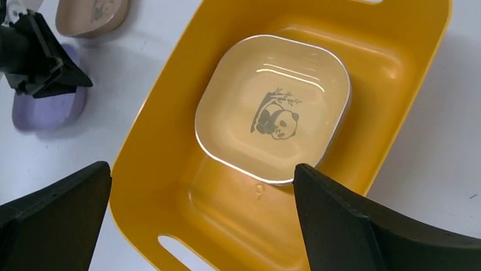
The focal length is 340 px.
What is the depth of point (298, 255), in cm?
33.7
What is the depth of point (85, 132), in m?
0.514
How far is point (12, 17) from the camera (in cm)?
42.9
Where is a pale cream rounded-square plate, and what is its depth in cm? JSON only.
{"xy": [271, 107], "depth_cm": 36.6}
